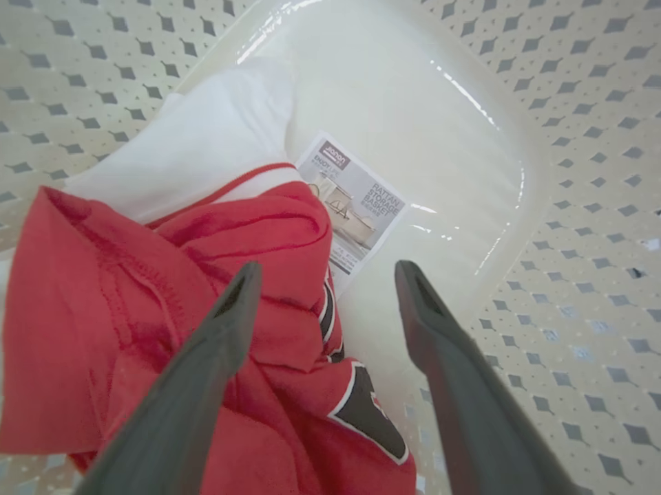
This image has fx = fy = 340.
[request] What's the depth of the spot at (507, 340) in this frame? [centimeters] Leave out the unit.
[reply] 18.1
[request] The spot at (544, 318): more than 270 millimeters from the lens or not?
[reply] No.
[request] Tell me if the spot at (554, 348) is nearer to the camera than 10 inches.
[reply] Yes.
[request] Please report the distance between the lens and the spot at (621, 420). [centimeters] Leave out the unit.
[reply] 12.4
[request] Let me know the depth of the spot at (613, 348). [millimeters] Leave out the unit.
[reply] 136
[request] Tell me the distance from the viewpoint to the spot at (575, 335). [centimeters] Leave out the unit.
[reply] 15.3
